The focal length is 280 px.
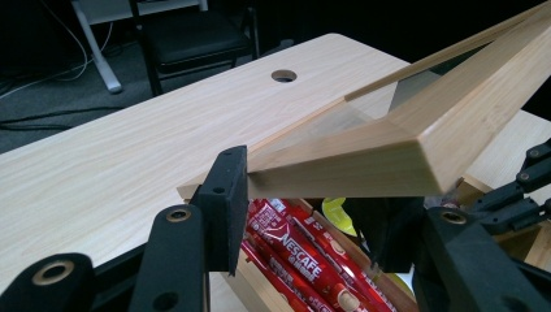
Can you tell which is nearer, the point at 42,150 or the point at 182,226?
the point at 182,226

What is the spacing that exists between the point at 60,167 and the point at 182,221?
39.0 centimetres

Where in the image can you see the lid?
[390, 142]

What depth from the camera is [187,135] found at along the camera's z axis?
1.359 ft

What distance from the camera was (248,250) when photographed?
0.218 m

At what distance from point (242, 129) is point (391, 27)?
0.997 meters

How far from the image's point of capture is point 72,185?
0.344 m

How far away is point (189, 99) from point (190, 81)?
1235 mm

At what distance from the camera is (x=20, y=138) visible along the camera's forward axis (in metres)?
1.299

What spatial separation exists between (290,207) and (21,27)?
1.698 m

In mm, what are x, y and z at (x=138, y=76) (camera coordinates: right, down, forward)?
(-844, -493, 1728)

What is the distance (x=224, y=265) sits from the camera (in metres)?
0.079

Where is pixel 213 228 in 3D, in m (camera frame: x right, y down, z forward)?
(-0.017, 0.020, 0.077)

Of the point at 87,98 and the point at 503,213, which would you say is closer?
the point at 503,213

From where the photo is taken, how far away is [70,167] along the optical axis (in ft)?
1.193

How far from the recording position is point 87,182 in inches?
13.69

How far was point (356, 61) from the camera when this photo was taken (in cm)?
59.7

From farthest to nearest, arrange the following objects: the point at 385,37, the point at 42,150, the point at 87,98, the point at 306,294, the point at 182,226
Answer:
the point at 87,98, the point at 385,37, the point at 42,150, the point at 306,294, the point at 182,226
